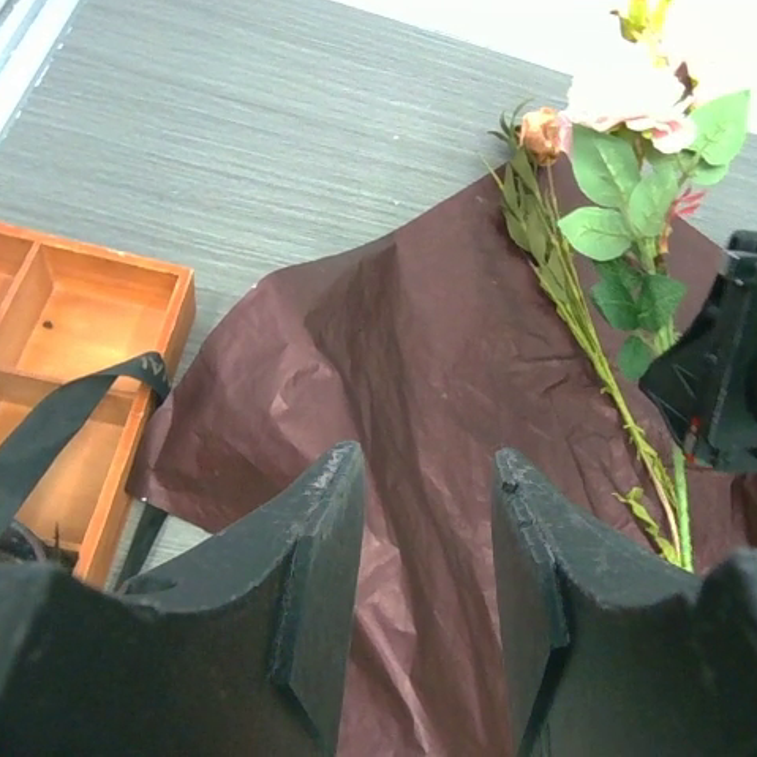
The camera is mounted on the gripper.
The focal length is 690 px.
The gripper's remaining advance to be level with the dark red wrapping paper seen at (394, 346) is 0.234 meters.
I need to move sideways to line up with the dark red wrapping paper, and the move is 0.024 meters left.
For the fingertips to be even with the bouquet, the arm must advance 0.247 meters.
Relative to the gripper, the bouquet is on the right.
